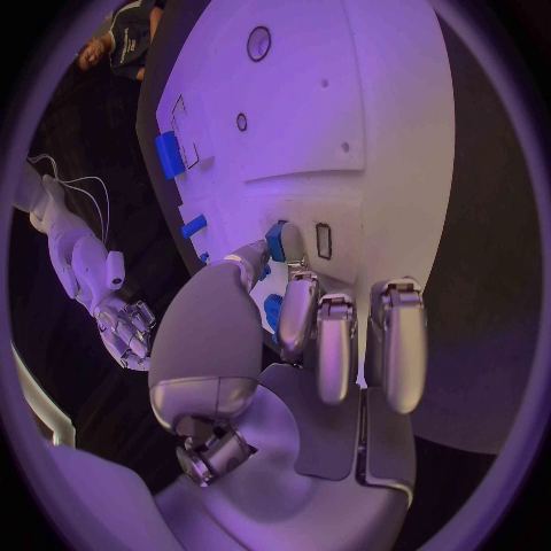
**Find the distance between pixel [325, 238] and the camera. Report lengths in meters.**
Looks like 0.111 m.

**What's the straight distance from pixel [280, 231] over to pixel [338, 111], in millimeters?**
Estimated: 77 mm.

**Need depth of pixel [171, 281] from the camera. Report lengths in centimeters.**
88.4 cm, roughly.

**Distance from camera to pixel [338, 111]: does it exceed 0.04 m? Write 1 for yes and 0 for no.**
1

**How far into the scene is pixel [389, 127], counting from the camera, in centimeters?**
Pixel [389, 127] sits about 5.7 cm away.

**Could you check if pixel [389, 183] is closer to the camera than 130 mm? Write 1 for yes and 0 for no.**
1

